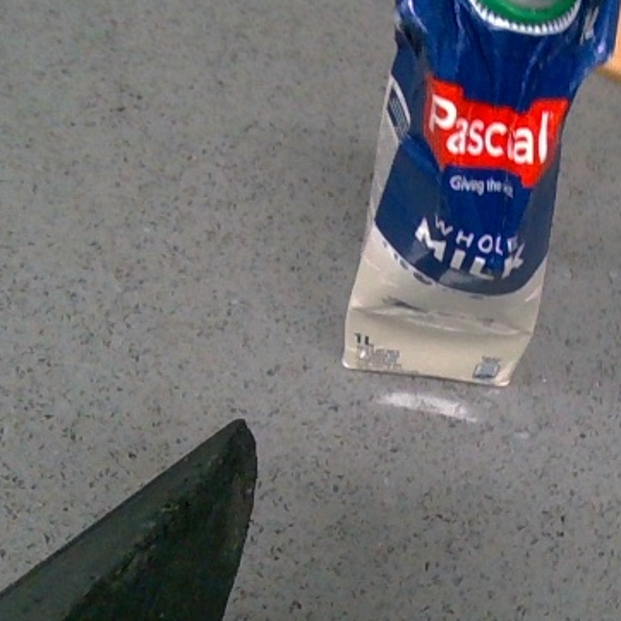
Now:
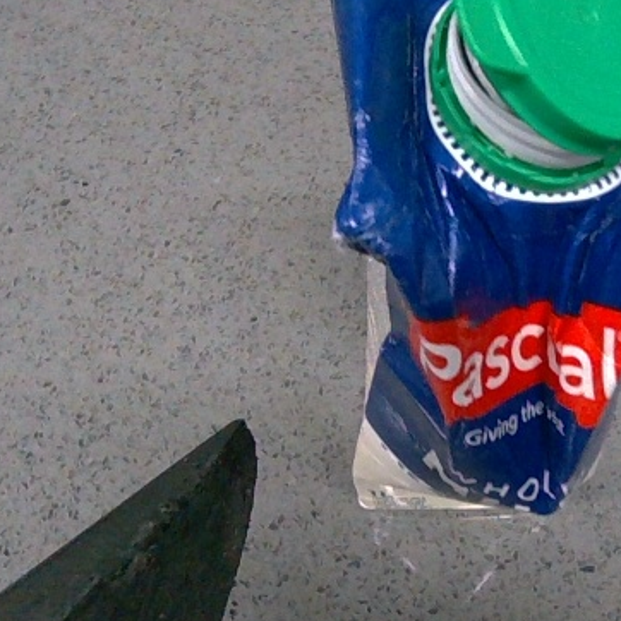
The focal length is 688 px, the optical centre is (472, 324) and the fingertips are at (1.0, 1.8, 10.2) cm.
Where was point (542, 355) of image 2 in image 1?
[504, 148]
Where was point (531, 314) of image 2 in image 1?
[500, 114]
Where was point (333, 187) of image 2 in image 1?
[347, 128]
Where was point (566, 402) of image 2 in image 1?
[516, 169]
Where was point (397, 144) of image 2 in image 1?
out of view
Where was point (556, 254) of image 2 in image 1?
[519, 72]
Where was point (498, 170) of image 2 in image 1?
[490, 4]
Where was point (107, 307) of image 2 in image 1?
[149, 193]
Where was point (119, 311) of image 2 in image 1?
[158, 197]
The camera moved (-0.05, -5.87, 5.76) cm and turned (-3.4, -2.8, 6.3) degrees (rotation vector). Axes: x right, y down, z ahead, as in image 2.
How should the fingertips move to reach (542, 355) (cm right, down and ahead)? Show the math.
Match in image 1: (504, 148)
Lens distortion: small
Corrected for the turn = (504, 148) rotated by (3.4, 2.8, -6.3) degrees = (516, 99)
Parallax in y = 99 - 355 = -256 px
Pixels from centre = 99 - 324 = -225 px
Depth = (focal length * move down - pixels from centre * move ahead) / parallax = (688 * (-5.87) - (-225) * 5.76) / (-256) = (-4038.56 - (-1296)) / (-256) = -2742.56 / (-256) = 10.7 cm
Right of the camera = (x - centre x) * depth / focal length = (542 - 472) * 10.7 / 688 = 1.1 cm
Down from the camera = (y - centre y) * depth / focal length = (355 - 324) * 10.7 / 688 = 0.5 cm
Offset = (right, down, depth) - fingertips = (1.1, 0.5, 10.7) - (1.0, 1.8, 10.2) = (0.1, -1.3, 0.5) cm
Between the fingers? maybe
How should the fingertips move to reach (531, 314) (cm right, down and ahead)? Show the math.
Match in image 1: (500, 114)
Lens distortion: small
Corrected for the turn = (500, 114) rotated by (3.4, 2.8, -6.3) degrees = (509, 64)
Parallax in y = 64 - 314 = -250 px
Pixels from centre = 64 - 324 = -260 px
Depth = (focal length * move down - pixels from centre * move ahead) / parallax = (688 * (-5.87) - (-260) * 5.76) / (-250) = (-4038.56 - (-1497.6)) / (-250) = -2540.96 / (-250) = 10.2 cm
Right of the camera = (x - centre x) * depth / focal length = (531 - 472) * 10.2 / 688 = 0.9 cm
Down from the camera = (y - centre y) * depth / focal length = (314 - 324) * 10.2 / 688 = -0.1 cm
Offset = (right, down, depth) - fingertips = (0.9, -0.1, 10.2) - (1.0, 1.8, 10.2) = (-0.1, -1.9, 0.0) cm
Between the fingers? maybe
